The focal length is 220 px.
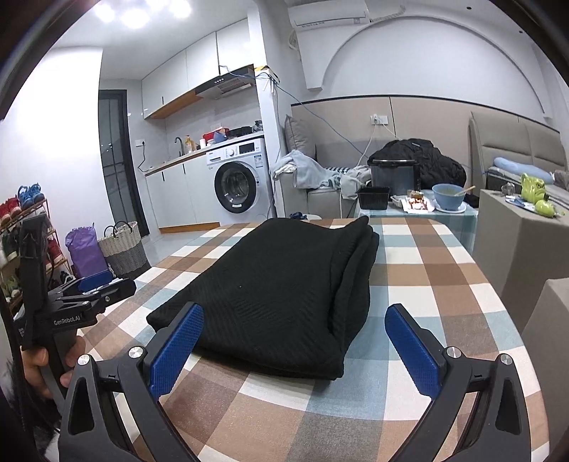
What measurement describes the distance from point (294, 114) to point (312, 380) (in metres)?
2.629

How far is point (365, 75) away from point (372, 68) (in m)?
0.131

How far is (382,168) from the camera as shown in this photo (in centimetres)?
110.4

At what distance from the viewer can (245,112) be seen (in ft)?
7.811

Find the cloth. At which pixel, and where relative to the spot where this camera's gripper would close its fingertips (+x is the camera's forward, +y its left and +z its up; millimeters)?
(427, 270), offset (161, -205, -2)

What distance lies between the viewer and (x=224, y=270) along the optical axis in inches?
13.43

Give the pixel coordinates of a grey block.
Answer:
[512, 227]

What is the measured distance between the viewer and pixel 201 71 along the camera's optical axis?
1.839 meters

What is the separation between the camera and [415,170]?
1025 millimetres

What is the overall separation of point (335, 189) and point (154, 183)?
2.543m

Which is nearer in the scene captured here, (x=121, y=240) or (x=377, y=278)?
(x=377, y=278)

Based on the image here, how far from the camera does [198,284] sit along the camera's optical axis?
31.2 cm

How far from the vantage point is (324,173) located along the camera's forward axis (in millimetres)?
1769

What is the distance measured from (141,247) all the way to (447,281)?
1986 mm

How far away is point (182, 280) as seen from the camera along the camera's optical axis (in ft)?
1.336

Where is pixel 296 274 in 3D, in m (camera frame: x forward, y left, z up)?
(0.305, -0.004, -0.041)

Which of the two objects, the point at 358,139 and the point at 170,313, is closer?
the point at 170,313

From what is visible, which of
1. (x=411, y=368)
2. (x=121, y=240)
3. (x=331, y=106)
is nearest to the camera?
(x=411, y=368)

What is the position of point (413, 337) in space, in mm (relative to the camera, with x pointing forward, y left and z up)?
(76, -50, -39)
